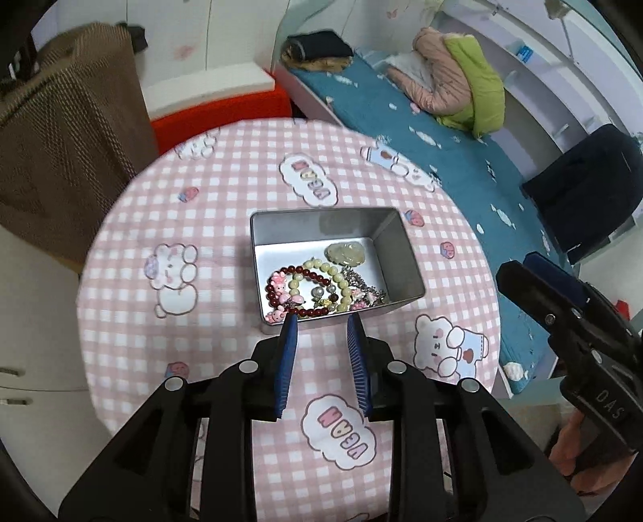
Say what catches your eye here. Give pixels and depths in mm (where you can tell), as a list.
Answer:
- pale green bead bracelet (317, 265)
- open silver tin (395, 245): 246 mm
- silver chain (367, 289)
- jade pendant (345, 254): 268 mm
- round table (160, 209): 244 mm

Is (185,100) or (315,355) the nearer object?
(315,355)

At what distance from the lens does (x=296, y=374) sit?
0.215m

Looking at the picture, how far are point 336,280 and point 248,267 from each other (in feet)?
0.304

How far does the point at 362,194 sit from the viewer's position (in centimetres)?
32.2

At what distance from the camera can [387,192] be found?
0.336 meters

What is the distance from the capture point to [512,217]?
0.901 meters

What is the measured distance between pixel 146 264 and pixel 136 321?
6.3 centimetres

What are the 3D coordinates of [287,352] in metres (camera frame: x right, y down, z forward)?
(-0.014, 0.038, 0.095)

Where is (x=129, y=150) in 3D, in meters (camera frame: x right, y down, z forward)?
(-0.494, -0.278, 0.444)

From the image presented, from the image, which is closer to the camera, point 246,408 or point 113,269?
point 246,408

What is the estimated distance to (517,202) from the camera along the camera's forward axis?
986 millimetres

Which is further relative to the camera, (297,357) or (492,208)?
(492,208)

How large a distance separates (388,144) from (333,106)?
0.287 m

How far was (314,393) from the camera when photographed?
21.1 centimetres

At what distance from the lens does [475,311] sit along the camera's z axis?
293mm

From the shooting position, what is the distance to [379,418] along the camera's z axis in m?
0.069

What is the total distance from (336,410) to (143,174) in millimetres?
366
